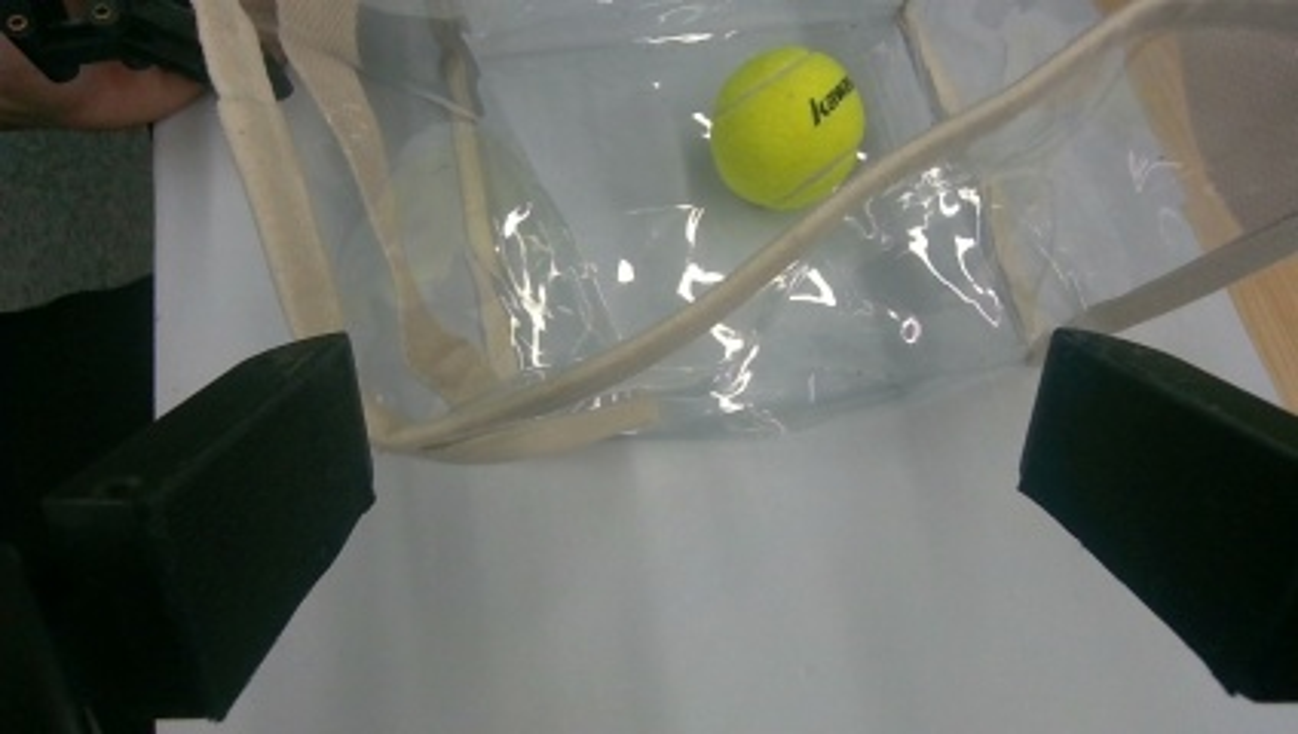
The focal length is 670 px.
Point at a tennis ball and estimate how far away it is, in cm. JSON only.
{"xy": [785, 111], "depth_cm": 27.0}
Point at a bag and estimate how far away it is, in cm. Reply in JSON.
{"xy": [573, 301], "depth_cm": 30.4}
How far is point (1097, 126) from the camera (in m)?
0.340
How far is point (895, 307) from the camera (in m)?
0.308
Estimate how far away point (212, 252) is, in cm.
30.5
